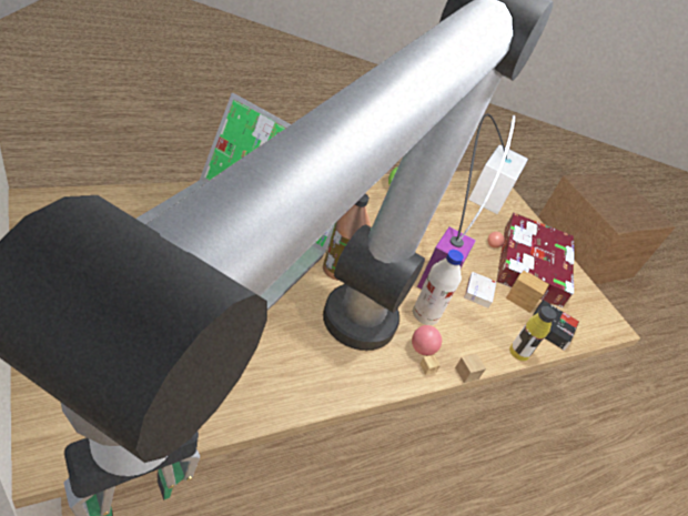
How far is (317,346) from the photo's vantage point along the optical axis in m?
1.002

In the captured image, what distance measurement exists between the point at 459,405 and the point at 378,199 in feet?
2.904

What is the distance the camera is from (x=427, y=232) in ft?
4.298

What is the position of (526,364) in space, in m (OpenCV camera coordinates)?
(0.361, 0.211, 1.083)

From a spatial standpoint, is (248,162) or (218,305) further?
(248,162)

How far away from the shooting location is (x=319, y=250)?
3.818 ft

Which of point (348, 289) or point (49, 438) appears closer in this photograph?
point (49, 438)

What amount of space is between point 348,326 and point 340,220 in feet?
0.653

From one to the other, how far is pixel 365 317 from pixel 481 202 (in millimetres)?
596

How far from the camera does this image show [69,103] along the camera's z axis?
8.452 feet

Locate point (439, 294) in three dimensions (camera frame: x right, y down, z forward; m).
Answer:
(0.180, 0.069, 1.038)

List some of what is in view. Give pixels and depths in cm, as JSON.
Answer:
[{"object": "block", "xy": [526, 291], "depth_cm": 116.8}, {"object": "bottle", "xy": [533, 334], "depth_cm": 103.5}, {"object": "box", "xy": [538, 258], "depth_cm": 125.3}]

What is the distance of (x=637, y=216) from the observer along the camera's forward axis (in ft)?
7.828

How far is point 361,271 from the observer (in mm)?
922

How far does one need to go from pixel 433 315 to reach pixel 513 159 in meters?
0.565

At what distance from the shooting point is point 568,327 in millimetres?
1142

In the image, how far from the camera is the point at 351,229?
1038 millimetres
